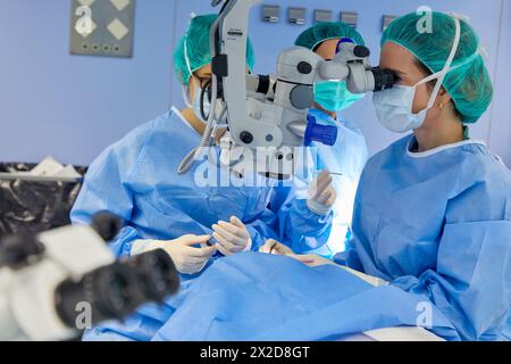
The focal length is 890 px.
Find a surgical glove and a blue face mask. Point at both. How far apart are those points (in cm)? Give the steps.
Surgical glove: at (181, 251), depth ≈ 227.7 cm
Blue face mask: at (335, 96), depth ≈ 215.4 cm
Gap in the image plane ≈ 54.7 cm
Depth gap = 227.7 − 215.4 = 12.3 cm
Distance = √(gap in the image plane² + depth gap²) = √(54.7² + 12.3²) = 56.1 cm
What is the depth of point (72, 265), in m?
1.383
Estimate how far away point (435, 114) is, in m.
2.371
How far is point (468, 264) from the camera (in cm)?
212.2
